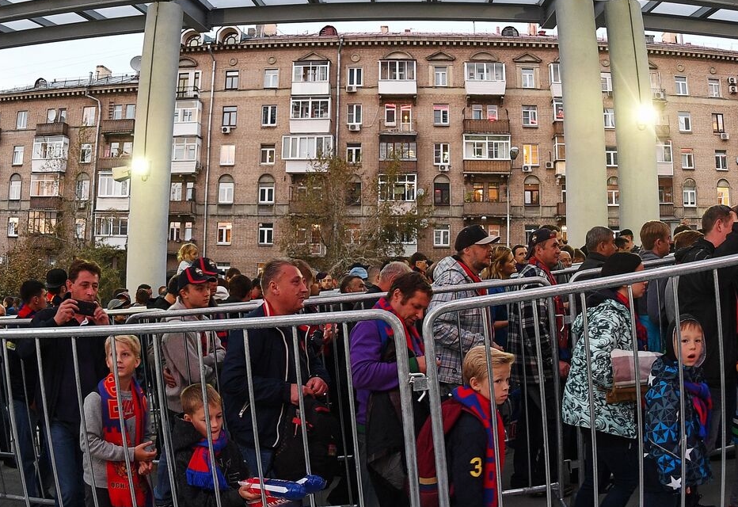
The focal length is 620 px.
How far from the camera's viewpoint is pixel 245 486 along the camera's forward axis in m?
2.63

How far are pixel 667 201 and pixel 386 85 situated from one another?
1866 cm

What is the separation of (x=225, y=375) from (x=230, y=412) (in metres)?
0.22

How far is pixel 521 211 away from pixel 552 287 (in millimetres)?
36486

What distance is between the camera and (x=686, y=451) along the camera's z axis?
2.72 m

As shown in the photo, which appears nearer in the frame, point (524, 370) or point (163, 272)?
point (524, 370)

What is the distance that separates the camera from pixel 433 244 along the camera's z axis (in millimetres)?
37986

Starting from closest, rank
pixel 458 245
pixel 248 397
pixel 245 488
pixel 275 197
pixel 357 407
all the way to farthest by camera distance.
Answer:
pixel 245 488 → pixel 248 397 → pixel 357 407 → pixel 458 245 → pixel 275 197

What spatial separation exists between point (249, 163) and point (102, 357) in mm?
36149

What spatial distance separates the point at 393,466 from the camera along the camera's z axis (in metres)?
3.05

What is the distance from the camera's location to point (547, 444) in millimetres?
3028

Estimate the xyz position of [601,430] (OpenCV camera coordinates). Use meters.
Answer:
(1.14, 0.87, 3.01)

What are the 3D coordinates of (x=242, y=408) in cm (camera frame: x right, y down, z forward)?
(-64, 79, 311)

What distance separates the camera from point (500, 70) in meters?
38.7

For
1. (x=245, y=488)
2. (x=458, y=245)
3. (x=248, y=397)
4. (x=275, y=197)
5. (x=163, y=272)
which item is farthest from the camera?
(x=275, y=197)

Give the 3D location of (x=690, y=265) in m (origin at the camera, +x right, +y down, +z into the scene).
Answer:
(1.33, 0.05, 2.58)

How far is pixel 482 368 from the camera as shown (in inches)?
111

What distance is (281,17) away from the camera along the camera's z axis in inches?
517

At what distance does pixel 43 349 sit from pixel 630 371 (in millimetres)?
3377

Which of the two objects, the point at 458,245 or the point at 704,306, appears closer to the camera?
the point at 704,306

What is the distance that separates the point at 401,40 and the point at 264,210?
13.0 m

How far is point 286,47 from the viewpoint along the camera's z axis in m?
38.7

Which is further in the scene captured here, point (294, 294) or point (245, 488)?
point (294, 294)
